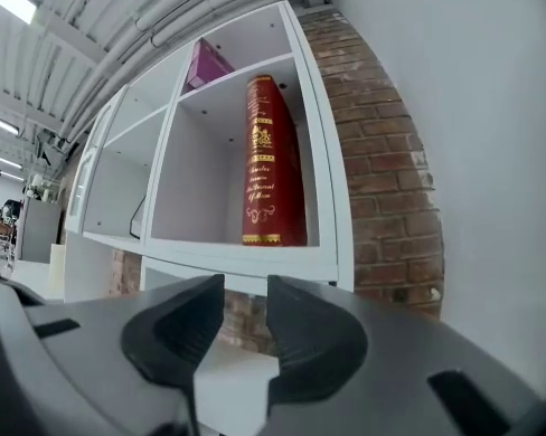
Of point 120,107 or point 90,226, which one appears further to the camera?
point 120,107

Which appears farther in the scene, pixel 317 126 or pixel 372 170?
pixel 372 170

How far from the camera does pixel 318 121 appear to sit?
182 mm

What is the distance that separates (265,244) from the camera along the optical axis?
187 mm

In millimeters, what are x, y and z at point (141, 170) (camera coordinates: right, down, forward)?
(-545, -189, 554)

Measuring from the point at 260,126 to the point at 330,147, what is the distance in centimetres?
10.1

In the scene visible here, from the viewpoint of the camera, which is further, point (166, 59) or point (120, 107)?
point (120, 107)

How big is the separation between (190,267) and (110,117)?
693 mm

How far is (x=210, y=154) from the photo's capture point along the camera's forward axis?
1.293 feet

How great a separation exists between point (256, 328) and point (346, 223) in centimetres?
46.2

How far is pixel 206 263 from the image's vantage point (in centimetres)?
19.4

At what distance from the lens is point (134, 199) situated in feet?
1.760

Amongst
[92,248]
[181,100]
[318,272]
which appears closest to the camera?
[318,272]

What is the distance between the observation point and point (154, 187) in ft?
0.814

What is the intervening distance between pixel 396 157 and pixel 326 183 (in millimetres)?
418

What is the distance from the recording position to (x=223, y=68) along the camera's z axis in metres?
0.327

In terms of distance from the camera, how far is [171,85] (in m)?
0.479

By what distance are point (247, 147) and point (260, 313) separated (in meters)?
0.459

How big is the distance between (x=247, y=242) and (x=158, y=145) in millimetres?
269

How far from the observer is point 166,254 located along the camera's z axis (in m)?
0.216

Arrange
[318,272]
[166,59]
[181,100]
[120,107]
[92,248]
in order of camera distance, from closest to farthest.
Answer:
1. [318,272]
2. [181,100]
3. [166,59]
4. [120,107]
5. [92,248]

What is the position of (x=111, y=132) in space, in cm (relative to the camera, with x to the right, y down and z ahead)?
(-59.8, -30.9, 40.4)

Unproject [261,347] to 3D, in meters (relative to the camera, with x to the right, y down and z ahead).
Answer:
(-0.023, 0.391, 0.455)
